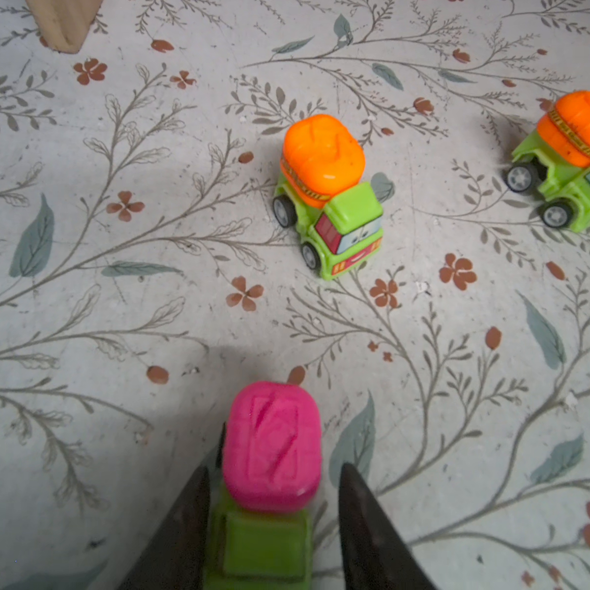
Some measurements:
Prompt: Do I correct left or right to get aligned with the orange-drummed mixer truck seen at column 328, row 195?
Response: right

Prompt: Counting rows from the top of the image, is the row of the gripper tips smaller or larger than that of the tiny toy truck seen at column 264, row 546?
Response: smaller

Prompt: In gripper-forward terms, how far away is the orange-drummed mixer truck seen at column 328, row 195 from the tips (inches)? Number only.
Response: 2.3

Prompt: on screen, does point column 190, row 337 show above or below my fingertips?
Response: above

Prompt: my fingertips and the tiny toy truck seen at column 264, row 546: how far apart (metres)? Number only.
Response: 0.018

